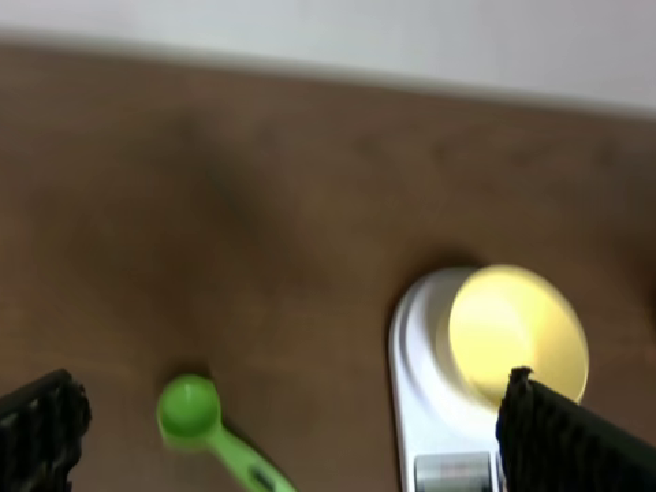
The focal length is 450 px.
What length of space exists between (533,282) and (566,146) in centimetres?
30.1

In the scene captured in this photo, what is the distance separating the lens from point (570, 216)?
1.781 feet

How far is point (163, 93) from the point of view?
45.6cm

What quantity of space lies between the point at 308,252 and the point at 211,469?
203 mm

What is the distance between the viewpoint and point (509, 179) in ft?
1.77

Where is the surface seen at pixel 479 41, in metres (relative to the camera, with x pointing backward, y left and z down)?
(-0.511, -0.169, -0.231)

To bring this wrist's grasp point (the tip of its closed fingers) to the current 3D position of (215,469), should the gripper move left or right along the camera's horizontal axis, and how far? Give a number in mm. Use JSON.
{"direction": "left", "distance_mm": 79}

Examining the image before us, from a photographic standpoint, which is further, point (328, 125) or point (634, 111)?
point (634, 111)

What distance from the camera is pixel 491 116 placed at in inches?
22.70

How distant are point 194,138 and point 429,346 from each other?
30.1 cm

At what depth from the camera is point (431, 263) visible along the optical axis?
1.515ft

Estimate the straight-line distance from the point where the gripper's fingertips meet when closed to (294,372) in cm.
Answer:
29.4

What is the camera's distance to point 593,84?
1.950 ft

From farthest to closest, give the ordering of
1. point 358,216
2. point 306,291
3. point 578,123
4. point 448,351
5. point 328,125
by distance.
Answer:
point 578,123 > point 328,125 > point 358,216 > point 306,291 > point 448,351

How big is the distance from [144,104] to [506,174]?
0.42 meters

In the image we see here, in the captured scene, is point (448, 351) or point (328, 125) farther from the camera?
point (328, 125)

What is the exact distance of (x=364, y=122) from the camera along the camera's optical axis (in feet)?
1.69

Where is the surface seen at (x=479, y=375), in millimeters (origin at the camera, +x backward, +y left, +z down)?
(-377, -125, 107)

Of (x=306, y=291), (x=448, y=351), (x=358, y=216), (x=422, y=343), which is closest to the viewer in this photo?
(x=448, y=351)

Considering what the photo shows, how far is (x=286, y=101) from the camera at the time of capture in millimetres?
497

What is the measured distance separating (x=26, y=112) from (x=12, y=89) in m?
0.03

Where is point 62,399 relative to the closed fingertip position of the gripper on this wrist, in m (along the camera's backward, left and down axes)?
(0.008, 0.047, -0.002)

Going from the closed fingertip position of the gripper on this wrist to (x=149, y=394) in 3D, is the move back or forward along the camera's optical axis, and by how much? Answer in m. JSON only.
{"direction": "forward", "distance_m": 0.244}

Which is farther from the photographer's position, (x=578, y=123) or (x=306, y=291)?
(x=578, y=123)

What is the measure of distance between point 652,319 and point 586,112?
11.49 inches

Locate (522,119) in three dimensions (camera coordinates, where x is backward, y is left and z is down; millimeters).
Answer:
(-592, -251, -164)

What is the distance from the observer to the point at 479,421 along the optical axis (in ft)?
1.21
